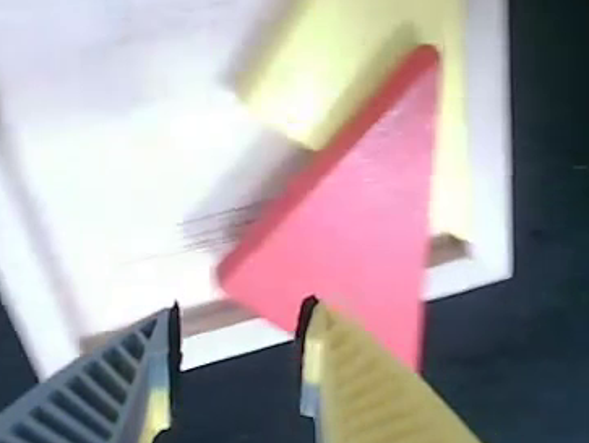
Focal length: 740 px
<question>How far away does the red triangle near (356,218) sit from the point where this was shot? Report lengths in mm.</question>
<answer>About 180 mm from the camera.</answer>
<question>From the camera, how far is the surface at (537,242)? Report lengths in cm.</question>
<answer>Close to 20 cm.</answer>
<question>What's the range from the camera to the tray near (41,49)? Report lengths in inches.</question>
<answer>6 in.</answer>
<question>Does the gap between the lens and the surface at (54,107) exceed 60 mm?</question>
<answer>yep</answer>
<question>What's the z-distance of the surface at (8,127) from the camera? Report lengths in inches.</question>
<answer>It's 6 in away.</answer>
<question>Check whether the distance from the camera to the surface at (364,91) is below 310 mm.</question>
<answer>yep</answer>
